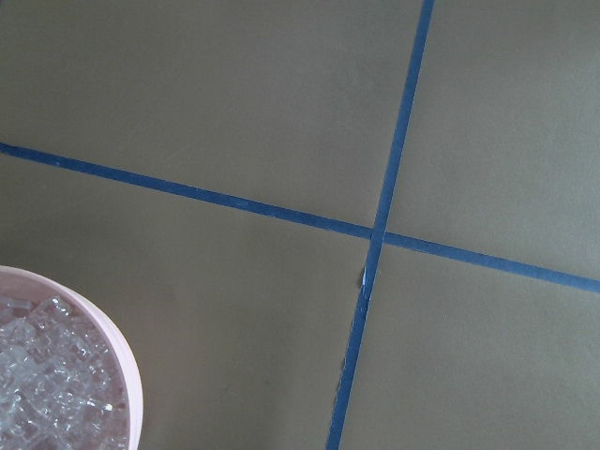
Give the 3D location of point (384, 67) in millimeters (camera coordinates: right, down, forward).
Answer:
(77, -143, 397)

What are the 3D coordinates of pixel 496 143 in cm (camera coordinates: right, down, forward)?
(17.3, -7.1, 38.5)

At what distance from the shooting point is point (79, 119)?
0.392 m

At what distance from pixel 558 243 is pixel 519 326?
8.0 centimetres

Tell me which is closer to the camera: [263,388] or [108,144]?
[263,388]

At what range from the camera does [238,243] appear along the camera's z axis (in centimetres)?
37.3

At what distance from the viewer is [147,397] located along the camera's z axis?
1.158 ft

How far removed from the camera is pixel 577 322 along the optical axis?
360 mm

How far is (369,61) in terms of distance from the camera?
39.8 centimetres

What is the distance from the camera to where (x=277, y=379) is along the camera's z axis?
1.164ft

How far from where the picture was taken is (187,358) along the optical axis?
35.8 cm

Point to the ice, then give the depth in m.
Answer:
(42,394), 0.304 m

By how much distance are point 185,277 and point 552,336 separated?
31.1cm

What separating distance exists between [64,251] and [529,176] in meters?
0.409

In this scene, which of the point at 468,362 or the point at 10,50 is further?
the point at 10,50

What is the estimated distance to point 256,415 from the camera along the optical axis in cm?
35.0

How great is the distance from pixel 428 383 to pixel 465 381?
3.0 cm

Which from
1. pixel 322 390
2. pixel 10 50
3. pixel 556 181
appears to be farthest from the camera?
pixel 10 50
